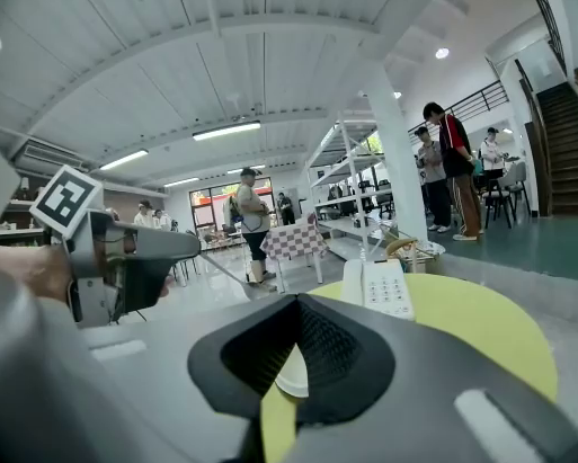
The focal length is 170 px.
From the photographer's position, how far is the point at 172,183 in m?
4.61

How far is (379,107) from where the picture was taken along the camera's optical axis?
4.736 feet

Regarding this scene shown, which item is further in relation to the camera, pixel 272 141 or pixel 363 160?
pixel 272 141

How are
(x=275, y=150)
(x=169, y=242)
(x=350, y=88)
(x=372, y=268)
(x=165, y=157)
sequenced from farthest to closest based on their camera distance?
(x=275, y=150) > (x=165, y=157) > (x=350, y=88) > (x=372, y=268) > (x=169, y=242)

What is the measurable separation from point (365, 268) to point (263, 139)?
413.4 centimetres

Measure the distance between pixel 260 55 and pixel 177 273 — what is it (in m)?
3.98

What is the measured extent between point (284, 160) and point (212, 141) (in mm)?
2262

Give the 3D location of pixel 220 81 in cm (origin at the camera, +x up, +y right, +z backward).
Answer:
(191.5, -93.2, -164.0)

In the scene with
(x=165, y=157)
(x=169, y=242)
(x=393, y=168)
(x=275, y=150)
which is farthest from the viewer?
(x=275, y=150)

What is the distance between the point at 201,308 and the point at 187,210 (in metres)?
3.88

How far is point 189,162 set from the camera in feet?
13.73

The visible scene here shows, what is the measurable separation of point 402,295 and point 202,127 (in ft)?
11.69

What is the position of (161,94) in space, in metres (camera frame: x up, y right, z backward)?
(1.759, -1.740, -1.532)

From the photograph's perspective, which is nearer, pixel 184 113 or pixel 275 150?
pixel 184 113

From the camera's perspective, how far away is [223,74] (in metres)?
1.54

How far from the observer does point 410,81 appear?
3871mm

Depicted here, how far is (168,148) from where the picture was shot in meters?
3.06

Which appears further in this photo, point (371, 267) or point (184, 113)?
point (184, 113)

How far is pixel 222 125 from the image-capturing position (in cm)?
265.1

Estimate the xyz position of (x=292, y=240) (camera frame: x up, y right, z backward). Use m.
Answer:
(-0.105, 0.039, -1.968)

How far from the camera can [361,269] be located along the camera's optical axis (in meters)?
0.43

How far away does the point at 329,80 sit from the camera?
191.7cm

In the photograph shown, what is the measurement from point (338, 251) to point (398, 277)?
2.45m
